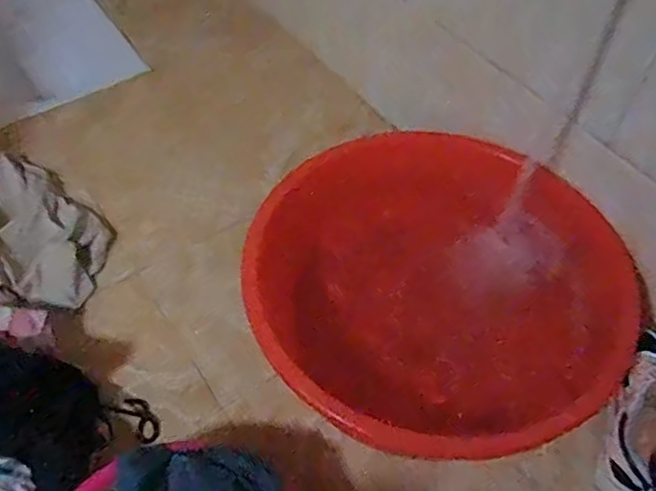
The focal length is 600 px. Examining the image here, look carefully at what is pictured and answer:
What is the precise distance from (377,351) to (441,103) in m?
0.499

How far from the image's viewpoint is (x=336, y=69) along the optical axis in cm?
136.3

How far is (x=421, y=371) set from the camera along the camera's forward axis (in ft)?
2.837

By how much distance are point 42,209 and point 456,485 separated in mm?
842

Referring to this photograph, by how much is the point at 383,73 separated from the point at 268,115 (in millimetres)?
261

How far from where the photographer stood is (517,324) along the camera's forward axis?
0.893 m

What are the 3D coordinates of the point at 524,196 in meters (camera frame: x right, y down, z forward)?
(0.304, -0.076, 0.953)

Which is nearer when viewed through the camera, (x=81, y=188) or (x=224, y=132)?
(x=81, y=188)

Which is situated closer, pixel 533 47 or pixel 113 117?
pixel 533 47

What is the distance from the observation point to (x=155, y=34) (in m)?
1.500

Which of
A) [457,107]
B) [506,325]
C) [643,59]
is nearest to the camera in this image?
[643,59]

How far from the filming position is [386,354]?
862 millimetres

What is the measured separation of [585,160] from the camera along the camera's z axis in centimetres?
90.7

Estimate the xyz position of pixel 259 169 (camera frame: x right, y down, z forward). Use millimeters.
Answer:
(-143, -158, 1249)

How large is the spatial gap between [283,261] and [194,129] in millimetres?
531

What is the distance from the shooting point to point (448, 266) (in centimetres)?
93.1

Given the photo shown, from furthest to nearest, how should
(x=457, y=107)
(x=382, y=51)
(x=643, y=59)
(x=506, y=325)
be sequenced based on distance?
(x=382, y=51) → (x=457, y=107) → (x=506, y=325) → (x=643, y=59)

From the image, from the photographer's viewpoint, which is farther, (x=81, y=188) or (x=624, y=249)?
(x=81, y=188)

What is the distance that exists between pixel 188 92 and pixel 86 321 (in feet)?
1.953

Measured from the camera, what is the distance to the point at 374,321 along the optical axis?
880mm

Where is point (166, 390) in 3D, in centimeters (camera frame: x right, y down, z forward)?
(-24.5, 22.1, 90.2)

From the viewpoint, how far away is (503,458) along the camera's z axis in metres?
0.841

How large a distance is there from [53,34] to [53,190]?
2.214ft
